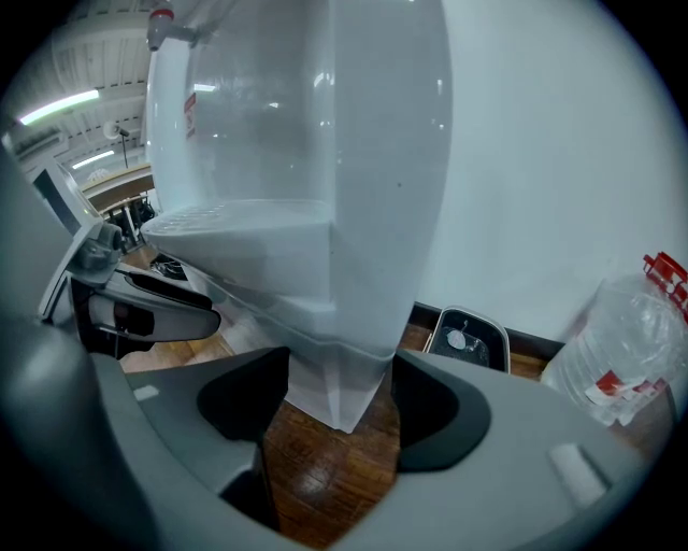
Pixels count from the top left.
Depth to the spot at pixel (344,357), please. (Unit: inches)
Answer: approximately 2.8 in
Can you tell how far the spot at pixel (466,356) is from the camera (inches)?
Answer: approximately 11.2 in
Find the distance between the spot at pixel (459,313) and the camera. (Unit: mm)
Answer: approximately 327 mm
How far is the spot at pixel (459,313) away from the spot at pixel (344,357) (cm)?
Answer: approximately 37.8 cm
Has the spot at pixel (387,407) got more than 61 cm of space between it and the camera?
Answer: no
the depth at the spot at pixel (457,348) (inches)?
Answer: approximately 11.8 in
